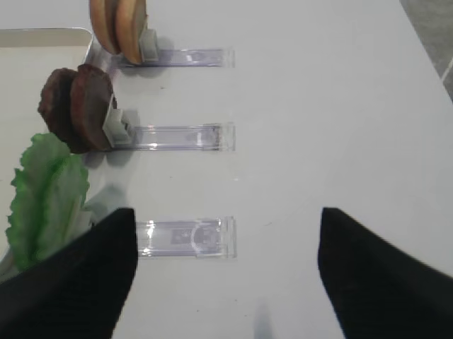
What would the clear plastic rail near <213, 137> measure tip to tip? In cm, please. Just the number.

12.2

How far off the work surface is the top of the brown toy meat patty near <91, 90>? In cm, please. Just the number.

9.5

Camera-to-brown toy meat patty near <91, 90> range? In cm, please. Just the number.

34.1

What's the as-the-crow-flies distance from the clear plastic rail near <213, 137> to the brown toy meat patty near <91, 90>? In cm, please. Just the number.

14.1

